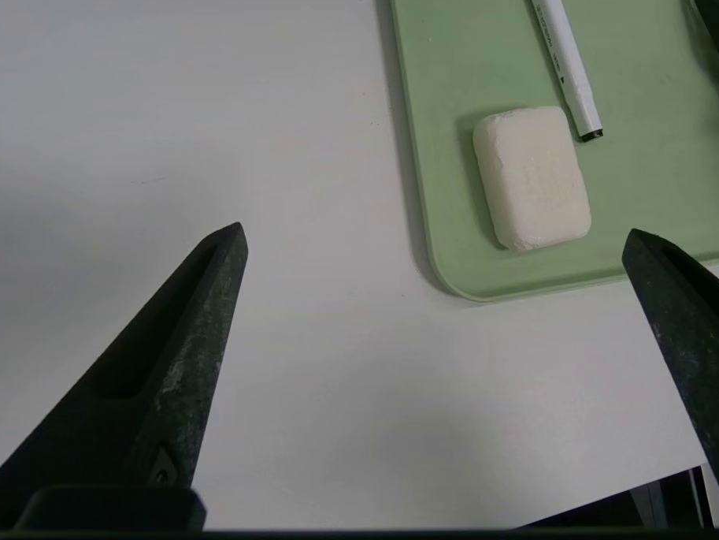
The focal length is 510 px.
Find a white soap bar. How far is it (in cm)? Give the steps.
Location: (523, 143)
Endpoints: (515, 109), (548, 244)
Size in pixels = sqrt((548 - 515)^2 + (244 - 109)^2) = 139 px
True size: about 8.5 cm
Distance = focal length * true size / size in pixels = 510 * 8.5 / 139 = 31.2 cm
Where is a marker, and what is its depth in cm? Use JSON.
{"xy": [547, 10], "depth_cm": 34.2}
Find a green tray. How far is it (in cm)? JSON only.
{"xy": [705, 170], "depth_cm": 38.5}
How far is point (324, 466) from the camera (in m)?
0.283
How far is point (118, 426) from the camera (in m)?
0.071
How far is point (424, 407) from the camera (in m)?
0.304
